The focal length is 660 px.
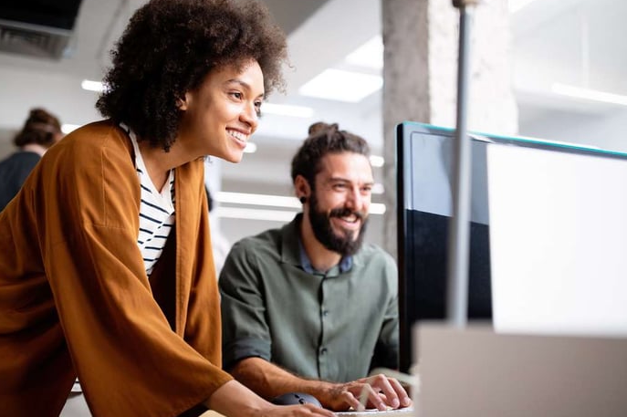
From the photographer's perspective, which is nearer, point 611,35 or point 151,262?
point 151,262

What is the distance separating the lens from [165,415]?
1.02 metres

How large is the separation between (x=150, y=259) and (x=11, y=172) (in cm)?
199

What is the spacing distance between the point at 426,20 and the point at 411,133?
2.34 metres

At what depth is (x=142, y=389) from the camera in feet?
3.43

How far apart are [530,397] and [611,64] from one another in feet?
15.1

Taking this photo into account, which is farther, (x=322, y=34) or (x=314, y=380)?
(x=322, y=34)

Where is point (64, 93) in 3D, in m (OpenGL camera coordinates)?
(-2.86, 1.32, -7.51)

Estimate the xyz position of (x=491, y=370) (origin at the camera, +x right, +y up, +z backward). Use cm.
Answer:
(15, -14, -57)

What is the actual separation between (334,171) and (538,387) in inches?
57.6

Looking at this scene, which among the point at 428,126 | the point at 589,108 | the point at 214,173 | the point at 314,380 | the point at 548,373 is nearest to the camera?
the point at 548,373

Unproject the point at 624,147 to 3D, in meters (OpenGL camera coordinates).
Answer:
(0.63, 0.12, -1.36)

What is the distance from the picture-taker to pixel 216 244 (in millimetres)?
3473

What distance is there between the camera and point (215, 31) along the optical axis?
4.89 feet

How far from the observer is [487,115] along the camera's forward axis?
118 inches

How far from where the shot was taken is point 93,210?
1146 millimetres

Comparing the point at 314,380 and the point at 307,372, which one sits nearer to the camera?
the point at 314,380

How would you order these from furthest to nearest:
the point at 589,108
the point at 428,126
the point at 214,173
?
1. the point at 214,173
2. the point at 589,108
3. the point at 428,126

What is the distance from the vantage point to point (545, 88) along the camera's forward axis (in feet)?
19.4

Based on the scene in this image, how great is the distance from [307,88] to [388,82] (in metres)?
4.34

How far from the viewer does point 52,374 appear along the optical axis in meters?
1.31

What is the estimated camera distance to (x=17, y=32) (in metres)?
4.03

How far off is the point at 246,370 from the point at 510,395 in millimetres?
1084
